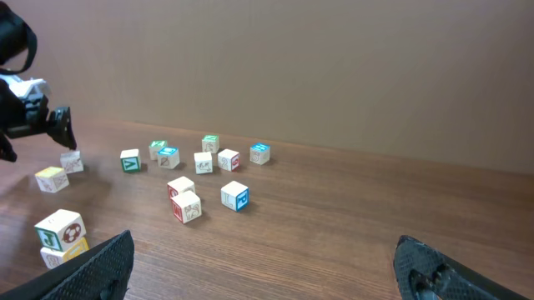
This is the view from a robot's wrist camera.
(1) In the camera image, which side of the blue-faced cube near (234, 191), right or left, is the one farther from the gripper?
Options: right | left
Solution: left
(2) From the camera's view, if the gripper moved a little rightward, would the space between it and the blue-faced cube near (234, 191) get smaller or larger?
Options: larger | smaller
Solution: larger
